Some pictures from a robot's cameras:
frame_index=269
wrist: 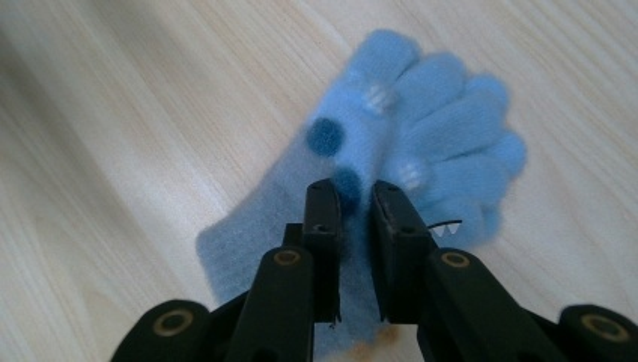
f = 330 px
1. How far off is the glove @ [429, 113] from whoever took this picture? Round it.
4 in
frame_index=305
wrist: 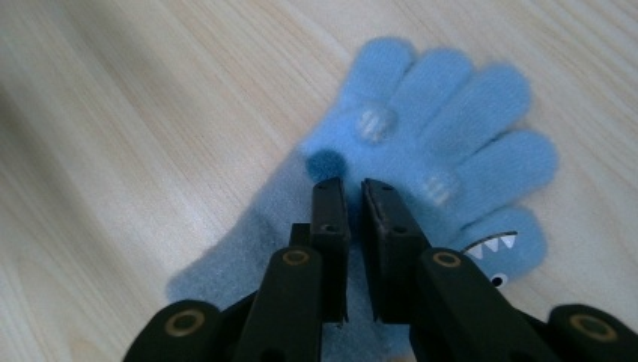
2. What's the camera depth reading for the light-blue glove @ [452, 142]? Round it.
4 in
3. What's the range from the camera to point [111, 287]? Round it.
5 in
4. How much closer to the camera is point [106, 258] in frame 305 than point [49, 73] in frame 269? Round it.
1 in
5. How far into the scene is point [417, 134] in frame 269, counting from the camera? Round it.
4 in
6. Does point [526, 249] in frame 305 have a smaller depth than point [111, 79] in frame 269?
Yes
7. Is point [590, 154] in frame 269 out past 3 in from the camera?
Yes
